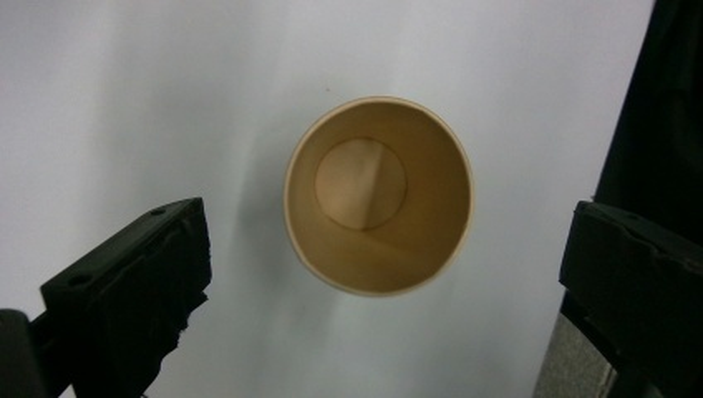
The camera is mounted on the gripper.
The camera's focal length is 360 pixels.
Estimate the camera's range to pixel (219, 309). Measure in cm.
21.7 centimeters
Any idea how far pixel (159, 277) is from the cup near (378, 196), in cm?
15.1 centimeters
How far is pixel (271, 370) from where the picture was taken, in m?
0.225 meters
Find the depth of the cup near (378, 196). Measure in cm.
21.2 centimeters
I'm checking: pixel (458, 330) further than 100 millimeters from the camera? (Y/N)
Y
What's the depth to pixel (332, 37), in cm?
20.3 centimeters
